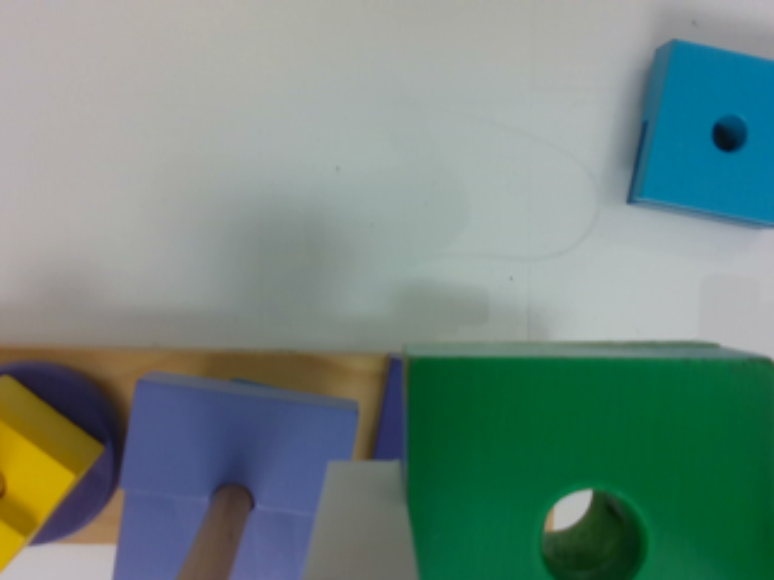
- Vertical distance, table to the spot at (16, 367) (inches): 1.3
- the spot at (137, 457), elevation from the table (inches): 3.5
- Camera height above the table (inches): 13.7
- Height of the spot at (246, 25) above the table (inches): 0.0
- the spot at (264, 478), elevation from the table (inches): 3.5
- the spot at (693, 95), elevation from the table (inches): 1.0
